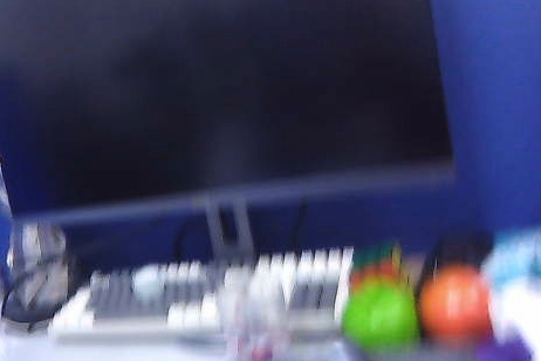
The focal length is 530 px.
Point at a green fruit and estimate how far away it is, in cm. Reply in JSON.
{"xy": [379, 318], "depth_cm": 56.5}
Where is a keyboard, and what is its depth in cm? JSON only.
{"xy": [104, 311], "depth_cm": 79.8}
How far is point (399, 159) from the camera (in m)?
0.630
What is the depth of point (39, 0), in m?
0.743
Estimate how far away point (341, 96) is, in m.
0.637
